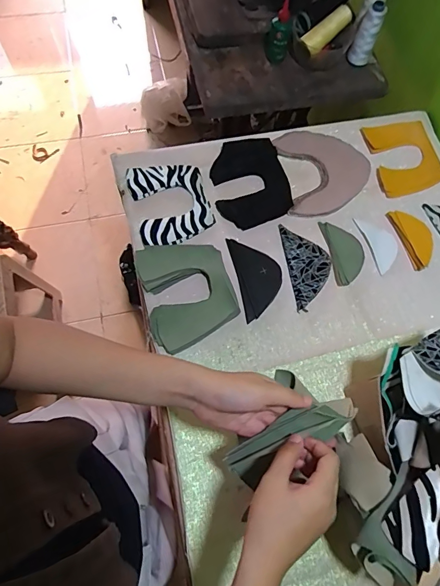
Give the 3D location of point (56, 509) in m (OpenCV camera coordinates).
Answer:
(-0.114, 0.150, 0.273)

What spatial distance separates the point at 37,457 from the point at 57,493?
0.098ft

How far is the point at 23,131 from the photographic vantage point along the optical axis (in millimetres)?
1605

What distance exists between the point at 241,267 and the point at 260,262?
0.034m

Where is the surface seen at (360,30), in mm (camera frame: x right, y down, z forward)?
(272, -508, 760)

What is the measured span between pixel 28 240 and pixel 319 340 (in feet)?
4.147

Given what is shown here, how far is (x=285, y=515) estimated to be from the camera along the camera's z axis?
0.325 meters

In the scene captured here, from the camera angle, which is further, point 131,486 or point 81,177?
point 81,177

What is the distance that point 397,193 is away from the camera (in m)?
0.704

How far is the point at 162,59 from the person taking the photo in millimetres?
1810

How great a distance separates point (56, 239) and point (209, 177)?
3.145ft

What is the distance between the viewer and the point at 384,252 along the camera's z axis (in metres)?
0.654

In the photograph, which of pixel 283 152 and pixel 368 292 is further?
pixel 283 152

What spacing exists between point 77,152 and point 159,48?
0.721 meters

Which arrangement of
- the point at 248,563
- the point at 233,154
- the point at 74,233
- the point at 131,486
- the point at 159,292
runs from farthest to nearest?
the point at 74,233, the point at 233,154, the point at 159,292, the point at 131,486, the point at 248,563

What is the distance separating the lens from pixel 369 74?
806mm

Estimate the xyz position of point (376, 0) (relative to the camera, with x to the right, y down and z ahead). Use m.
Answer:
(0.293, -0.549, 0.737)

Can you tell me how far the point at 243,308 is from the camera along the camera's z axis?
0.611 m

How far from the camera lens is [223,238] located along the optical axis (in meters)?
0.650

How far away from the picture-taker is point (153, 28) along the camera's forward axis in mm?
1870

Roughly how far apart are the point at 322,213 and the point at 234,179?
0.166m

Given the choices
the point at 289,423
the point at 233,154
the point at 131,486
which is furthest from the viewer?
the point at 233,154
